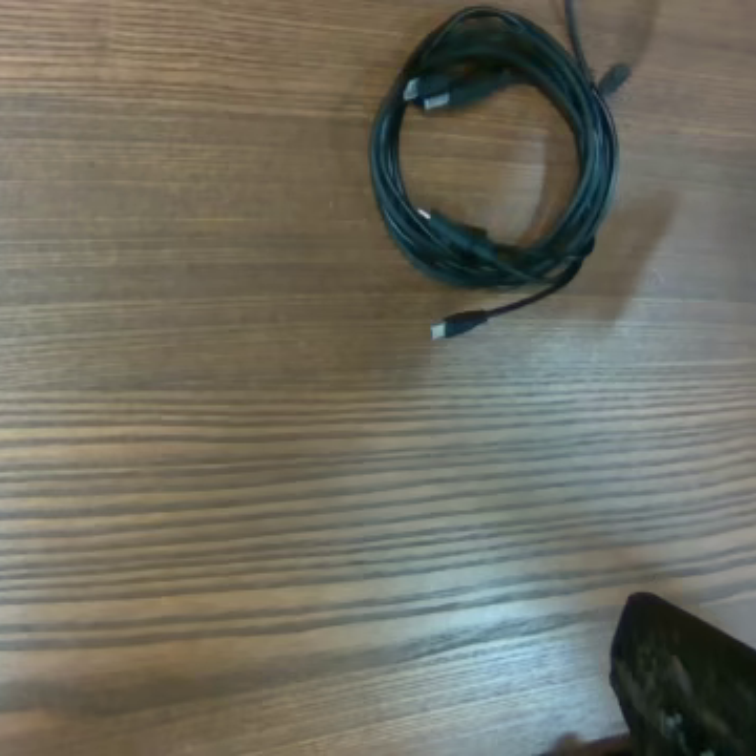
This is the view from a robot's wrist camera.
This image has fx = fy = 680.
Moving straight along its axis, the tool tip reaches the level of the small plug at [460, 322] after 9.6 inches.
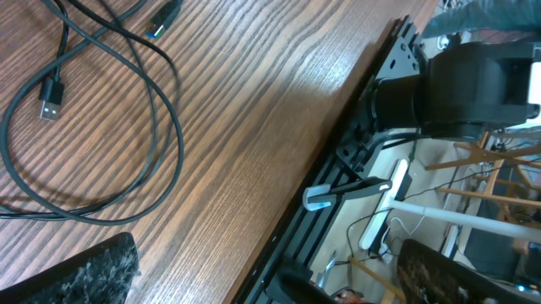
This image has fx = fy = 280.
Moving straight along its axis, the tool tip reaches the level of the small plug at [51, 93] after 5.0 inches.
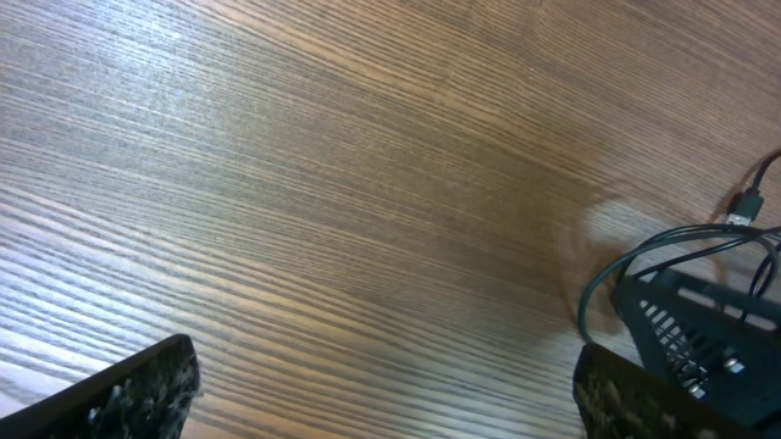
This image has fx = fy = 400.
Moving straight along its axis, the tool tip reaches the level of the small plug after 7.3 inches.
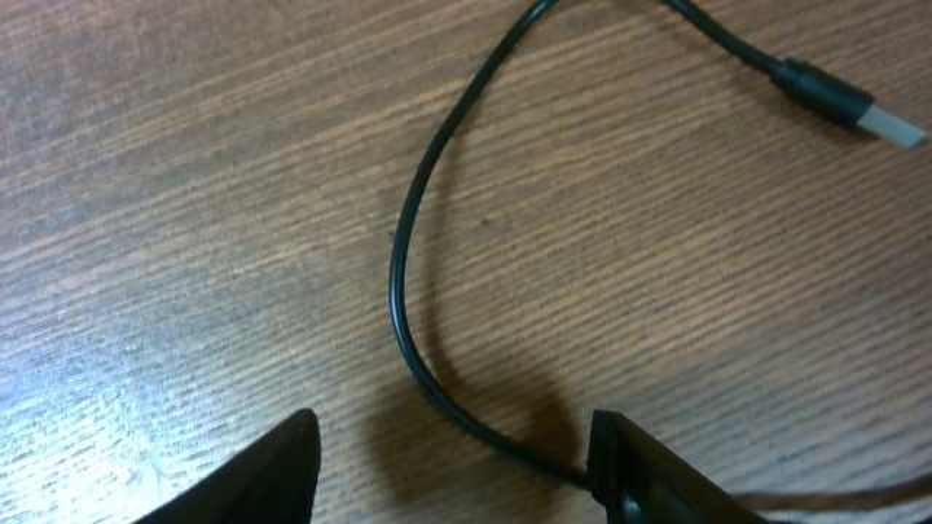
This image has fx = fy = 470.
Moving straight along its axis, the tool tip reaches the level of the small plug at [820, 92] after 2.0 inches.
